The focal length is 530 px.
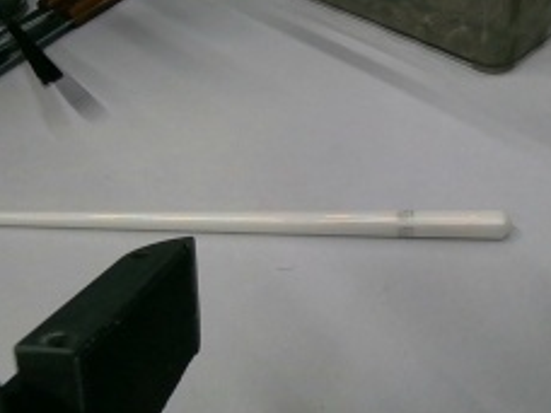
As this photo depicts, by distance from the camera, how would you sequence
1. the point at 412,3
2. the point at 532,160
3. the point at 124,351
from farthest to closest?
the point at 412,3 → the point at 532,160 → the point at 124,351

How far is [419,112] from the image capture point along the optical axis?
208 millimetres

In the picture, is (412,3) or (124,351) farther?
(412,3)

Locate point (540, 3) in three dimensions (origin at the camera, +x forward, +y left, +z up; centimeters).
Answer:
(20.4, -10.8, 8.4)

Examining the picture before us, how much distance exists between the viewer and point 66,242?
0.658ft

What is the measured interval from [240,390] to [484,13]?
6.55 inches

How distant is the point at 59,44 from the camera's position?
315 mm

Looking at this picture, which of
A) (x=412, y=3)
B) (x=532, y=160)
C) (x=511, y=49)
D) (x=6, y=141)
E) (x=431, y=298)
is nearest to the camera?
(x=431, y=298)

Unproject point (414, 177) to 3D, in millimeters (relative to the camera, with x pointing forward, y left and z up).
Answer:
(183, -50, 10)

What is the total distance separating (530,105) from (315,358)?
133 mm

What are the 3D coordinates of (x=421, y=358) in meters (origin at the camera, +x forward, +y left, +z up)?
(0.137, -0.040, -0.041)

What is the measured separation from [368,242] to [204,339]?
0.059 meters

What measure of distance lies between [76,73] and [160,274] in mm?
238

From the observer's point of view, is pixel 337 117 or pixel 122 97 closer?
pixel 337 117

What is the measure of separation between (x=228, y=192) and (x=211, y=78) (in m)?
0.081

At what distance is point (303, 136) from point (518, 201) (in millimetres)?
88

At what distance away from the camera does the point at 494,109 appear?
0.655 feet

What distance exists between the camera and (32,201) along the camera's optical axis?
0.726 feet

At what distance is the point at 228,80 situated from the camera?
0.833ft

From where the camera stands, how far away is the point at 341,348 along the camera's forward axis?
14.4cm

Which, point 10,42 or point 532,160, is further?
point 10,42

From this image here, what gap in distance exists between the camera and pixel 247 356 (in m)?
0.150

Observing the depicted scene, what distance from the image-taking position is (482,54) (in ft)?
0.697
